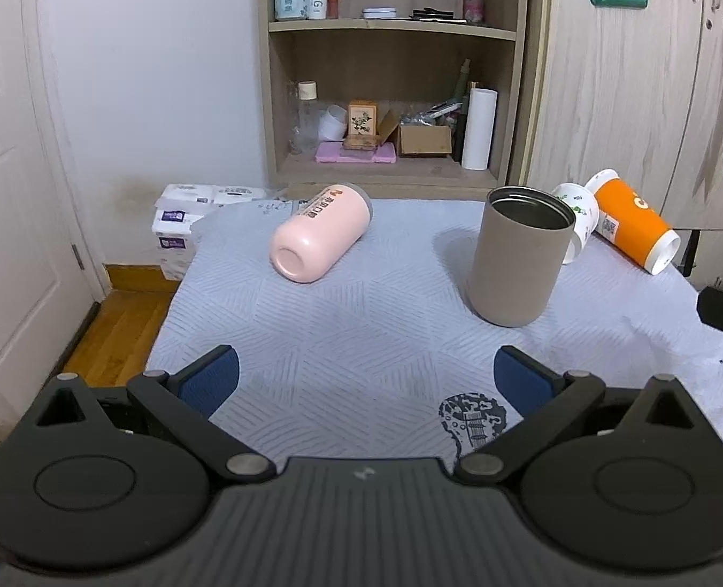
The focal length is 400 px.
pixel 685,340 vs pixel 33,261 nearer: pixel 685,340
pixel 106,336 distance to camera: 126.6 centimeters
nearer to lens (pixel 691,207 / pixel 259,290): pixel 259,290
pixel 365,286 depth estimate: 37.7 centimeters
pixel 148,74 z-depth: 94.0 centimeters
